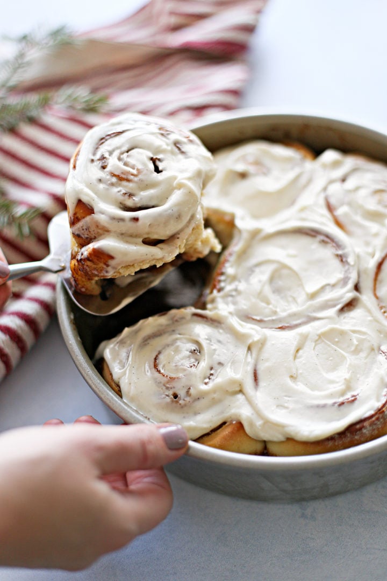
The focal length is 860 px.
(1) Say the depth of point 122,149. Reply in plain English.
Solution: Roughly 43.8 centimeters from the viewpoint.
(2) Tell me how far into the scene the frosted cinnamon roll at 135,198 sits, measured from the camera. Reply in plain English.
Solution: I'd say 42.4 centimeters.
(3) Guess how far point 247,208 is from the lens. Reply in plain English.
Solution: Its depth is about 50.2 centimeters.
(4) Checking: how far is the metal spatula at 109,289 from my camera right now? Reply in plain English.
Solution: Estimated at 46.6 centimeters.
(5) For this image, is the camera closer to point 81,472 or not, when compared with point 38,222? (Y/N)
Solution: Y
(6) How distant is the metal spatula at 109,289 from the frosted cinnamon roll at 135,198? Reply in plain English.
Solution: It comes to 6.4 centimeters.
